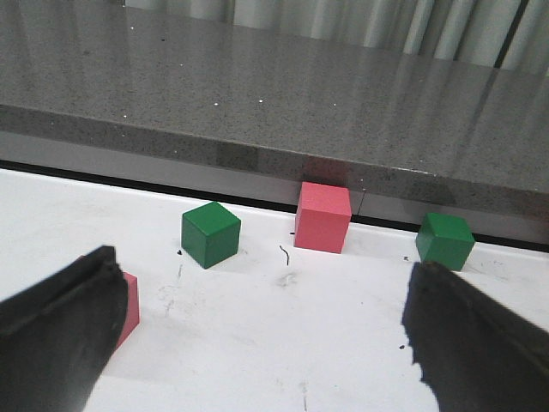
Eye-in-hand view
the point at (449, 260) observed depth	0.515 metres
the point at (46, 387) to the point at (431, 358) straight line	0.077 metres
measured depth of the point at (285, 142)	0.544 metres
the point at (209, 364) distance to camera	0.373 metres
